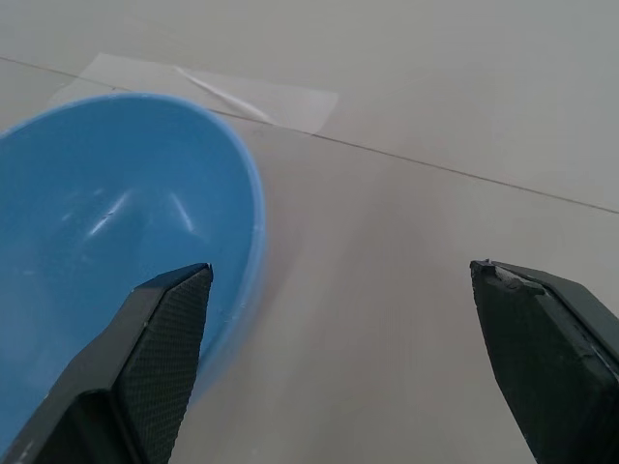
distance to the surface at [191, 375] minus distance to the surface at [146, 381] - 22 mm
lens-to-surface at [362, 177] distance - 181 mm
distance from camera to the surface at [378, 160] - 184 mm
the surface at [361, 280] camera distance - 156 mm
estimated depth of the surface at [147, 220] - 179 mm
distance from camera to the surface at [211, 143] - 157 mm
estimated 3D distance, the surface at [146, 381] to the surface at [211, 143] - 111 mm
